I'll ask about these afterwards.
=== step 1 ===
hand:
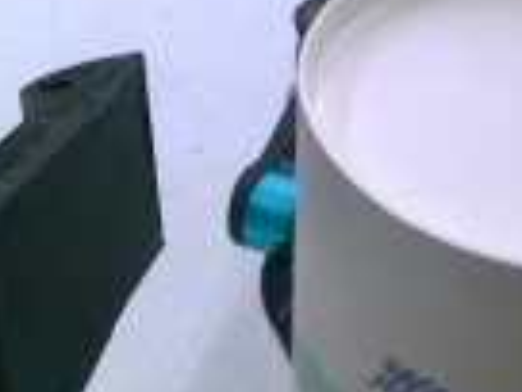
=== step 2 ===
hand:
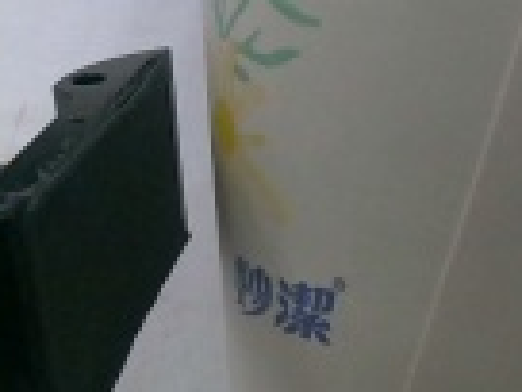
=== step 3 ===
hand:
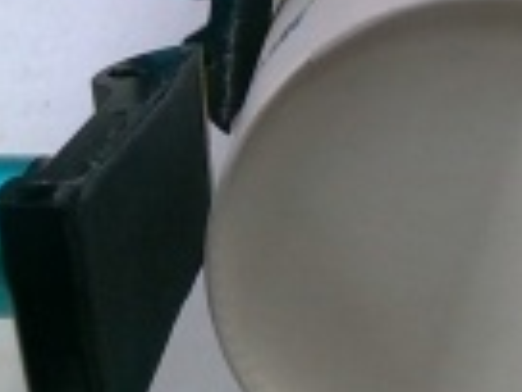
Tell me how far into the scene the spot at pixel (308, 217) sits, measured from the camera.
about 7.9 cm
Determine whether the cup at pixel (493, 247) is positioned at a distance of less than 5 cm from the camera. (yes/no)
no
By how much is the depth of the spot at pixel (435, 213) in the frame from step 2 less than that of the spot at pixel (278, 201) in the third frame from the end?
8.0 cm
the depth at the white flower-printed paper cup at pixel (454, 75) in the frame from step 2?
about 6.4 cm
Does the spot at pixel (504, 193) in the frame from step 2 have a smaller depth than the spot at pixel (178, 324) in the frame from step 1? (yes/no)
yes
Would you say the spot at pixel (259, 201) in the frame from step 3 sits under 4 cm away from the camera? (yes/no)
no
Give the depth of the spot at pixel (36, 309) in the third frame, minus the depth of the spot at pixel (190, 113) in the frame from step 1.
-29.1 cm
